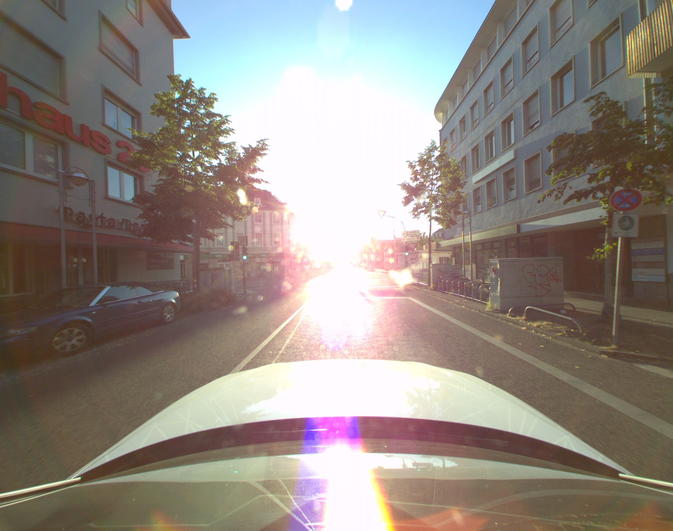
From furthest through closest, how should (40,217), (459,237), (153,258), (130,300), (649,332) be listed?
(459,237), (153,258), (40,217), (130,300), (649,332)

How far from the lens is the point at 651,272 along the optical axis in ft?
26.2

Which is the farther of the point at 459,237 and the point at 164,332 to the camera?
the point at 459,237

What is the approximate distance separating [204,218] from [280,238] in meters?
31.2

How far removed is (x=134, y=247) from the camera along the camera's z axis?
975 cm

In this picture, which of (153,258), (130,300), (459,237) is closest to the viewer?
(130,300)

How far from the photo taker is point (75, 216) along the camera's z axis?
9338mm

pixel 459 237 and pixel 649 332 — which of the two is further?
pixel 459 237

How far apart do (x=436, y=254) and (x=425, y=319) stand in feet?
171

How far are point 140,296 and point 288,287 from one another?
1267cm

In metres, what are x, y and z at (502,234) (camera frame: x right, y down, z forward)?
(8.19, -1.47, 12.79)

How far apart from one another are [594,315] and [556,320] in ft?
2.52

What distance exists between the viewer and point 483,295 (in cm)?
993

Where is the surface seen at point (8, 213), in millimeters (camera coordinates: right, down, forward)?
(-9954, -1501, 7541)

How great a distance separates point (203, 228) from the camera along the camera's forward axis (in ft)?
39.4

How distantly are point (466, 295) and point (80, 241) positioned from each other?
14.3 meters

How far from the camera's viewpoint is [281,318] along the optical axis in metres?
7.56

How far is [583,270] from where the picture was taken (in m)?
11.6

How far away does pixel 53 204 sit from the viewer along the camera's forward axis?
871 cm

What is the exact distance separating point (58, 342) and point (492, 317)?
10149 mm

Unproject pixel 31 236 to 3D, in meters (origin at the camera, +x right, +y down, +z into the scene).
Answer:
(-8.39, -0.75, 6.82)

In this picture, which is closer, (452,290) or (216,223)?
(216,223)

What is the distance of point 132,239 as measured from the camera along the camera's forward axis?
11.3 metres
